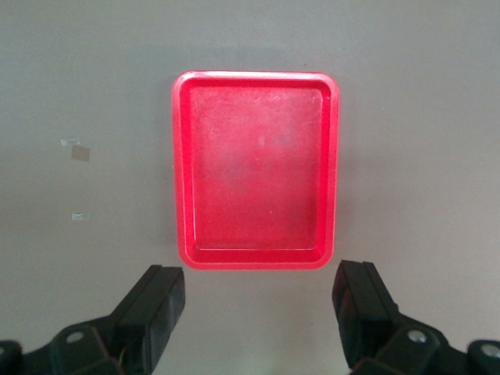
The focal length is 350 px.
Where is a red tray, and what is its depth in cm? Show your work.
Location: (256, 132)
Opposite edges: (255, 72), (255, 269)
Size in pixels = 269 - 72 = 197 px
Physical size ≈ 32.8 cm
Depth = focal length · physical size / size in pixels = 350 · 32.8 / 197 = 58.3 cm
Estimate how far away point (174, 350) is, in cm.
65.3
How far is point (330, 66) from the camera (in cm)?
57.1
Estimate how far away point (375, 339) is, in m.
0.168
